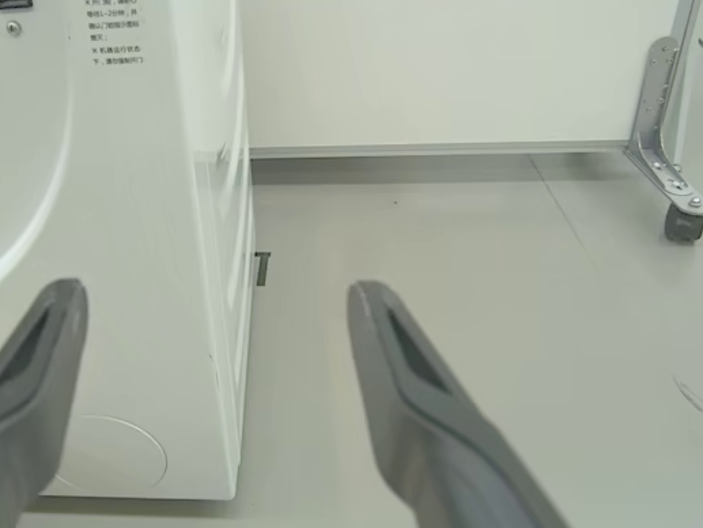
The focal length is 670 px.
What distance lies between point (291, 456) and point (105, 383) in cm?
24.1

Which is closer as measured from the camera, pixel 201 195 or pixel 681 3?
pixel 201 195

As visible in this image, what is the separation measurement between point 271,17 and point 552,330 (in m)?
0.546

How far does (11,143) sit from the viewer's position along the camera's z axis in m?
0.386

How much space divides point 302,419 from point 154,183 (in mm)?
382

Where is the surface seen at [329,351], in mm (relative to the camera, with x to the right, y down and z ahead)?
(-28, 101, 798)

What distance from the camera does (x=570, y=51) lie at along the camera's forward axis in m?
1.012

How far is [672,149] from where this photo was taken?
1127mm

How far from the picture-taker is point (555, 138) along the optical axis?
3.582 feet

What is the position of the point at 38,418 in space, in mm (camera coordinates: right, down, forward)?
(-41, 21, 82)

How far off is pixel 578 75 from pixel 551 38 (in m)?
0.072

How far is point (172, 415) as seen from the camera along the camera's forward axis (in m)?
0.514

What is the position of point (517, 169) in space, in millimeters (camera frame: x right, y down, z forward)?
(262, -157, 1206)

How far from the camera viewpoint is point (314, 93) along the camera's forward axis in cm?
100.8

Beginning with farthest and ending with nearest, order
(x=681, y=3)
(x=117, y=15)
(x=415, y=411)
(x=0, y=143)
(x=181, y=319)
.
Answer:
(x=681, y=3) → (x=181, y=319) → (x=0, y=143) → (x=117, y=15) → (x=415, y=411)

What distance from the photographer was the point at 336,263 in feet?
3.125

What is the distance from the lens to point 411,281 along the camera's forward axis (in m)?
0.922

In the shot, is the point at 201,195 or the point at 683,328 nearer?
the point at 201,195

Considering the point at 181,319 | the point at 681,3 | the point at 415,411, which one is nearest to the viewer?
the point at 415,411

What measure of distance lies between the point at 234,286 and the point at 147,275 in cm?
15.6

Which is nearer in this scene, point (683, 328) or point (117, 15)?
point (117, 15)

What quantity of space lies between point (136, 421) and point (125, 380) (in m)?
0.046

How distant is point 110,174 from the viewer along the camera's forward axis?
0.388 metres
